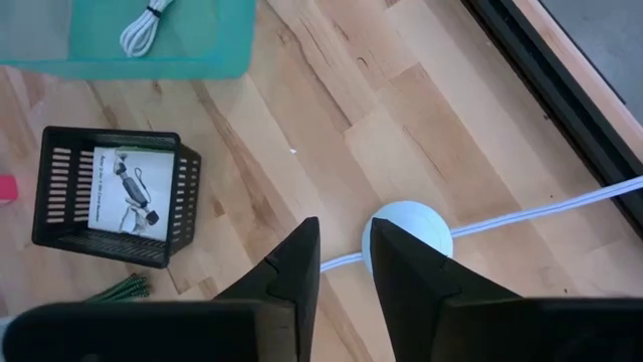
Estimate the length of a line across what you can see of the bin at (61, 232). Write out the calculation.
True size ≈ 15.2 cm
Opposite edges: (38, 187), (196, 203)
Size in pixels = √((196 − 38)² + (203 − 187)²) = 159 px
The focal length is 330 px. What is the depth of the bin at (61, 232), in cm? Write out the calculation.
Distance from the camera = focal length × true size ÷ size in pixels = 330 × 15.2 ÷ 159 = 31.5 cm
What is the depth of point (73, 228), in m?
0.328
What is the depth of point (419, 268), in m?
0.071
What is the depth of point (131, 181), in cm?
32.1
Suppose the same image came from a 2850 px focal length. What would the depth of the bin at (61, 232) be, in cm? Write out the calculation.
Distance from the camera = focal length × true size ÷ size in pixels = 2850 × 15.2 ÷ 159 = 272.5 cm
